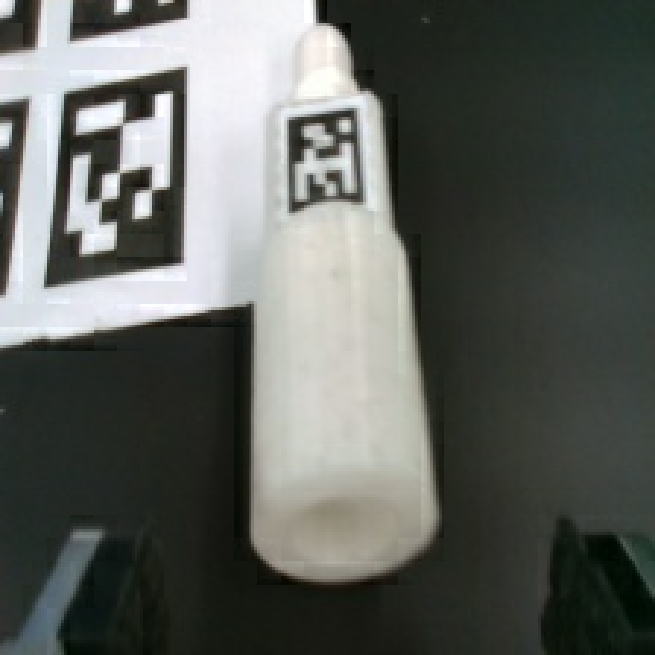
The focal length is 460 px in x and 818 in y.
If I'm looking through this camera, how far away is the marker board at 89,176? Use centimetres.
Its depth is about 16.8 centimetres.

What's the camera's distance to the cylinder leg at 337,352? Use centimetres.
Roughly 9.9 centimetres.

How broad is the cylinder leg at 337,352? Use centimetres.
Best guess: 3.9 centimetres.

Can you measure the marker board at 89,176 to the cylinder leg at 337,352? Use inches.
Around 4.6 inches.

